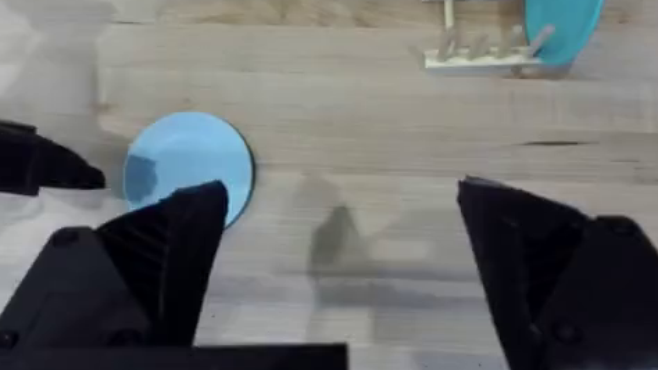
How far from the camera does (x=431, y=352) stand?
1.391 ft

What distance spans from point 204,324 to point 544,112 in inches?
13.60

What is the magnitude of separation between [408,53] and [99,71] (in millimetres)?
286

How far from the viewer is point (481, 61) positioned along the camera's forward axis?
0.43 metres

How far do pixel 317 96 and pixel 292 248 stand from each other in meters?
0.14

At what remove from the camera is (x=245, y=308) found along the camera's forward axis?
1.438 feet

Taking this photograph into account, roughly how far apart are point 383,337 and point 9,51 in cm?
43.2

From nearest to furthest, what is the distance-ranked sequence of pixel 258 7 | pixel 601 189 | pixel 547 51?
pixel 547 51 < pixel 601 189 < pixel 258 7

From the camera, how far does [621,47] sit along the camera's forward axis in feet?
1.44

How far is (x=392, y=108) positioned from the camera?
0.45 m

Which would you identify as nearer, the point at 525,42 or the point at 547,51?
the point at 547,51

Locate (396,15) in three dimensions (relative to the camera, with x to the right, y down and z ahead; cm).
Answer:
(6.2, -15.5, 45.6)

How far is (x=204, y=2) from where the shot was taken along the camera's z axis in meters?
0.47

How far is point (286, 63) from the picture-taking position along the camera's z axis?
458mm

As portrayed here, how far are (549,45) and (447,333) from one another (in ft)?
0.82

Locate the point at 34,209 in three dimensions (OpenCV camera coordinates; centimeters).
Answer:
(-26.2, 2.2, 45.9)

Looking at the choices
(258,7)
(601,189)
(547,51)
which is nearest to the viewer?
(547,51)

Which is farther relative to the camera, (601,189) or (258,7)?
(258,7)

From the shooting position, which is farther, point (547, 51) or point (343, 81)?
point (343, 81)

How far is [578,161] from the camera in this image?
43.2 cm

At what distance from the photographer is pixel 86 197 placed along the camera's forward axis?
458mm

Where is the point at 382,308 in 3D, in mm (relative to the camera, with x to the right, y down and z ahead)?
(45, 103, 431)

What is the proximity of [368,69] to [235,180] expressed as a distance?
0.506 feet
